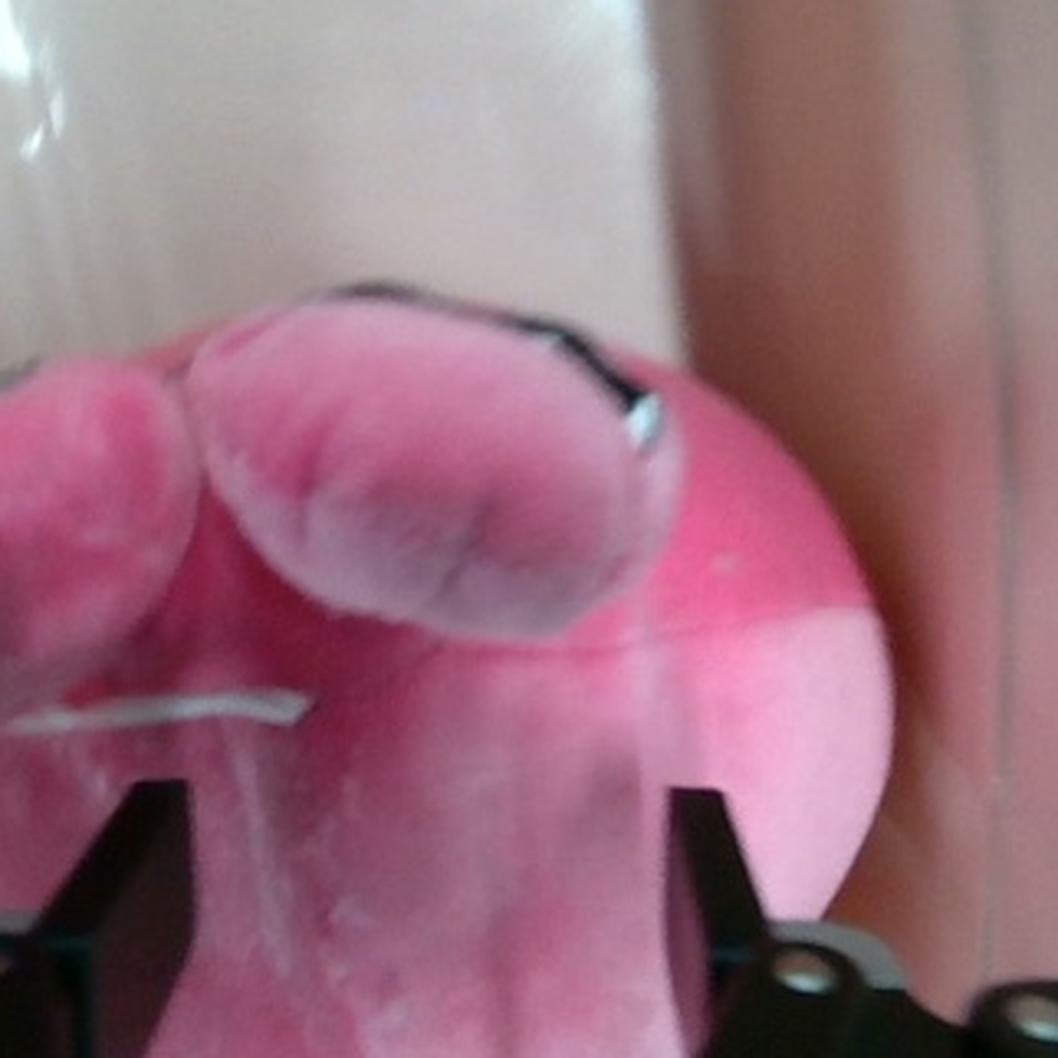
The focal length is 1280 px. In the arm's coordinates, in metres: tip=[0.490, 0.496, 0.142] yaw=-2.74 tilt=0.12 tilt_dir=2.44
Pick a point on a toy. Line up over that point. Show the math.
Toy: at (448, 681)
Where the gripper would land: (436, 814)
Gap right in the image ≈ 0.002 m
Gap up in the image ≈ 0.019 m
Image right, in the arm's axes = (cos(yaw), sin(yaw)) = (cos(-2.74), sin(-2.74)) = (-0.920, -0.391)
Image up, in the arm's axes = (-sin(yaw), cos(yaw)) = (0.391, -0.920)
Move = gap right · image right + gap up · image up = 0.002 · (-0.920, -0.391) + 0.019 · (0.391, -0.920) = (0.006, -0.018) m
Goal = tip + move = (0.490, 0.496) + (0.006, -0.018) = (0.496, 0.478) m
Distance to move = √(0.006² + (-0.018)²) = 0.019 m
Already lined up (within 0.02 m)? 0.019 < 0.02, so yes
